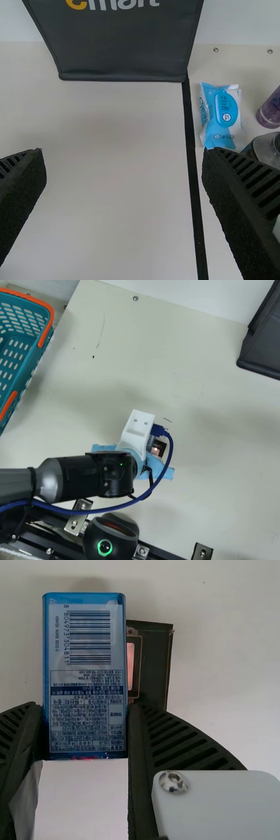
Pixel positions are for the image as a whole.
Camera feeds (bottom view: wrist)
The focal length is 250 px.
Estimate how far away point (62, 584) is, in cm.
13.4
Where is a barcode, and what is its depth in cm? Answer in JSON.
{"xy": [89, 636], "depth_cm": 11.5}
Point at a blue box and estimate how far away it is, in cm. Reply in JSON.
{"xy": [89, 682], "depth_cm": 11.6}
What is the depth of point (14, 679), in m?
0.140
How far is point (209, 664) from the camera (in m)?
0.147
